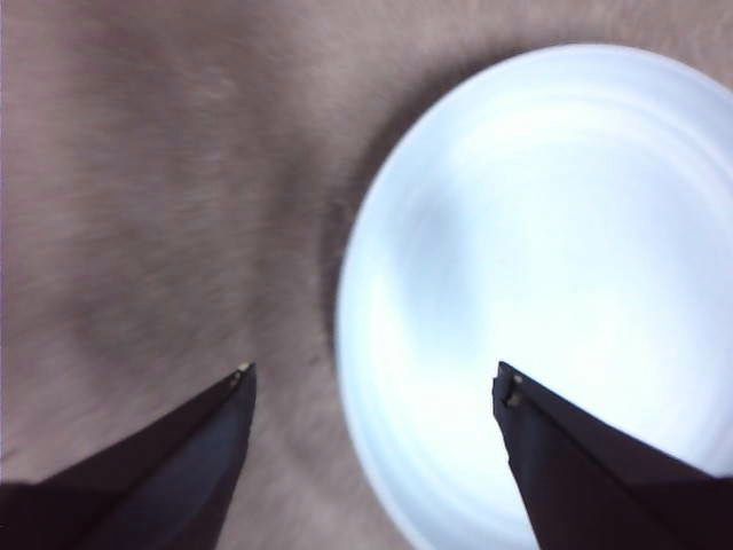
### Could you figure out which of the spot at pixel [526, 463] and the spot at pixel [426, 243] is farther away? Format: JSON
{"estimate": "spot at pixel [426, 243]"}

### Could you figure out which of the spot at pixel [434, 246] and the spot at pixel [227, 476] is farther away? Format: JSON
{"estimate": "spot at pixel [434, 246]"}

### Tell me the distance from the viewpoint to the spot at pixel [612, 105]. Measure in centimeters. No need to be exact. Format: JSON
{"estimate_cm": 21}

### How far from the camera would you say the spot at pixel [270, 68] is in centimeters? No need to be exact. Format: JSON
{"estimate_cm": 20}

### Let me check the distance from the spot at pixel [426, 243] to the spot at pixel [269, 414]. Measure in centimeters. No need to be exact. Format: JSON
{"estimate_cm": 9}

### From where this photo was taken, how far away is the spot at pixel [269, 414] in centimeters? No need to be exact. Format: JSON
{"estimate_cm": 19}

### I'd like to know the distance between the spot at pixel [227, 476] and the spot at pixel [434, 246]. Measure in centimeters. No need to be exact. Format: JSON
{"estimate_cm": 12}

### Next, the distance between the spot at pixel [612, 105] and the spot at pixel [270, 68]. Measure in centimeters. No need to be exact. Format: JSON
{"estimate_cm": 13}

